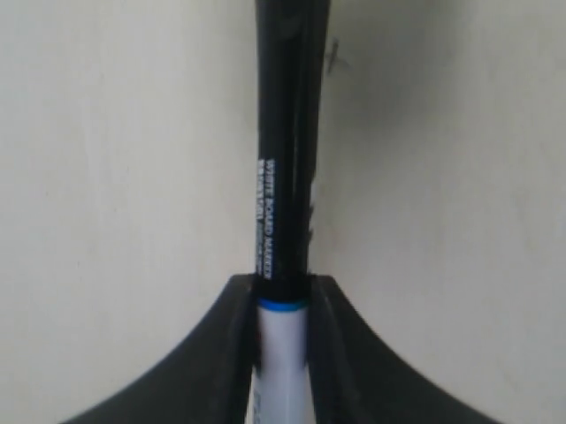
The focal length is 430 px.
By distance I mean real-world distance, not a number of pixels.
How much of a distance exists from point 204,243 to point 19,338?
0.149m

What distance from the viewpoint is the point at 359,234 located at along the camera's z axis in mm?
135

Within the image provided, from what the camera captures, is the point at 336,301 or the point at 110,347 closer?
the point at 336,301

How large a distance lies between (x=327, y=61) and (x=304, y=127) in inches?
1.45

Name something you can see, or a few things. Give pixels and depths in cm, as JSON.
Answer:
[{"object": "marker", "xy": [283, 176], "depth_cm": 9.4}]

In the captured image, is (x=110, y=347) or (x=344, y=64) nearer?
(x=344, y=64)

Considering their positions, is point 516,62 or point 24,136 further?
point 24,136

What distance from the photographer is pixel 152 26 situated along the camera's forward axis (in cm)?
14.0

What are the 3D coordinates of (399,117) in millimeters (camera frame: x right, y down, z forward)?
(32, -20, 118)

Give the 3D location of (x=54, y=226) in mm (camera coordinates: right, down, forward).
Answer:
(-100, 15, 193)

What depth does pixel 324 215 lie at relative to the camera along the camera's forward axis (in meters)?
0.137

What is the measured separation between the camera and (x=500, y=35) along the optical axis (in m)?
0.103

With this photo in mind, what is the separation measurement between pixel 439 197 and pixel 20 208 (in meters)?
0.179

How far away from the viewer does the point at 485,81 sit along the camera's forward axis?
107mm

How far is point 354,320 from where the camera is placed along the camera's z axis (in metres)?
0.092

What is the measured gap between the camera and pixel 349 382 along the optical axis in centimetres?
7.0

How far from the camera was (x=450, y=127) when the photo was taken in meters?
0.114

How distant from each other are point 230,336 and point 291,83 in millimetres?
52
